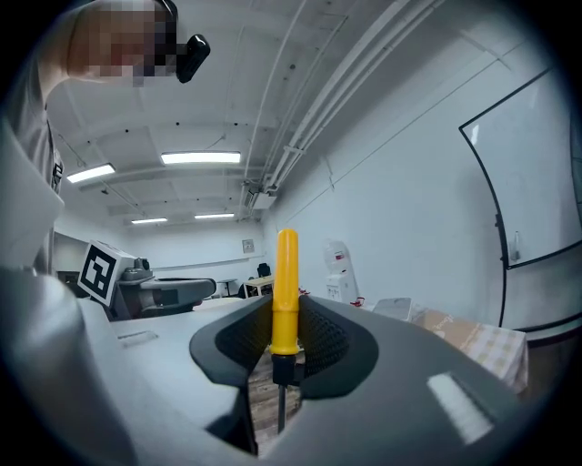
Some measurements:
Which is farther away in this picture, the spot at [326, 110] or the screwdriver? the spot at [326, 110]
